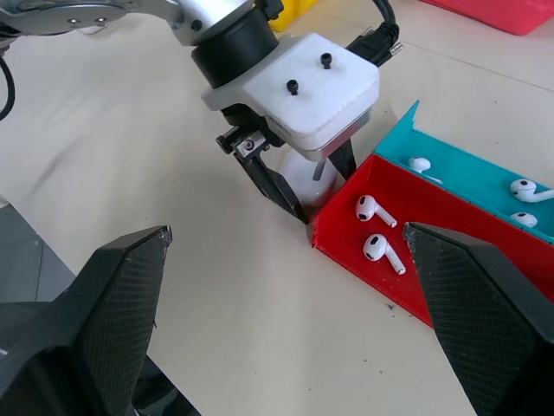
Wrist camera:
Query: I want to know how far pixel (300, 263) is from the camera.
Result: Around 25.1 centimeters.
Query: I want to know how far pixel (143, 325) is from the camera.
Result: Around 8.0 centimeters.
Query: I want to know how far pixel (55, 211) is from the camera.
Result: Around 28.7 centimeters.
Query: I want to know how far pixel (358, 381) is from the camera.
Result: Around 20.6 centimeters.
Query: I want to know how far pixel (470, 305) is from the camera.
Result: Around 7.2 centimeters.
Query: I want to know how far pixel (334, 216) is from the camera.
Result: Around 25.5 centimeters.
